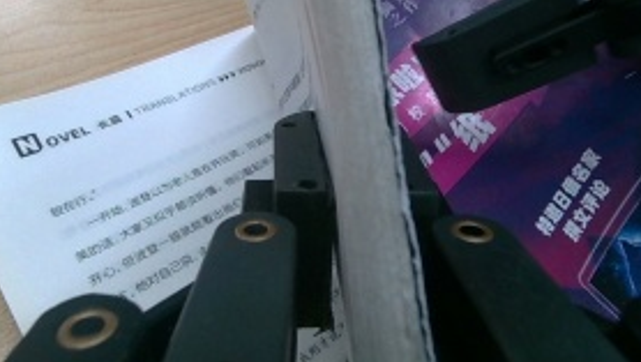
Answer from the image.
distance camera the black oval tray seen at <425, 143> no black oval tray in this image
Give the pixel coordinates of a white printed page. <123, 199>
